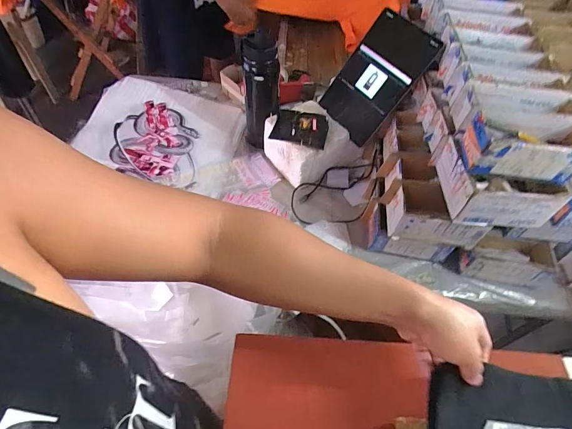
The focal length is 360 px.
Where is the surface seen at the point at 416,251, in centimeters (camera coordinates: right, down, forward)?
(25.7, 7.2, 71.8)

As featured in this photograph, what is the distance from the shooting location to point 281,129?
2.583 feet

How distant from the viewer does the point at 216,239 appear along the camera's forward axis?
0.32 metres

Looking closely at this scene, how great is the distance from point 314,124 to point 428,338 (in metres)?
0.52

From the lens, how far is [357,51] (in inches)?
32.38

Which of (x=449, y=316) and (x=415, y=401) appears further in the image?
(x=415, y=401)

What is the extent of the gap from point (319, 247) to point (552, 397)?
369 mm

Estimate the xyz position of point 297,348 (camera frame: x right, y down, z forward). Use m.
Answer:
(0.016, 0.180, 0.488)

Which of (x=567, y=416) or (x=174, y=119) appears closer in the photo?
(x=567, y=416)

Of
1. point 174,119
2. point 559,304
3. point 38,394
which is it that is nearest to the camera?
point 38,394

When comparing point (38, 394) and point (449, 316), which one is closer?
point (38, 394)

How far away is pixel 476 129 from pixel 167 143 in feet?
2.22

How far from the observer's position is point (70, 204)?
0.23 meters

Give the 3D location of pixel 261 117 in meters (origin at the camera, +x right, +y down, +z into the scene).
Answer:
(-0.060, -0.235, 0.878)

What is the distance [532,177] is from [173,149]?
0.73m

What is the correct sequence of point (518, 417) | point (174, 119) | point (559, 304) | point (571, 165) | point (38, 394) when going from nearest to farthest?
point (38, 394)
point (518, 417)
point (571, 165)
point (559, 304)
point (174, 119)

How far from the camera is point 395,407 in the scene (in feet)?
1.46

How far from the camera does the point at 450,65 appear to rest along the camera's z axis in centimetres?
67.2

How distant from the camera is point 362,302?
1.184 ft

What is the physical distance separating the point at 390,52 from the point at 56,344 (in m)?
0.79

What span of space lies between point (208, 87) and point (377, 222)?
0.64 meters

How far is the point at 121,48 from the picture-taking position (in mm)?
2175

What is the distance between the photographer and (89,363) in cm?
20.5
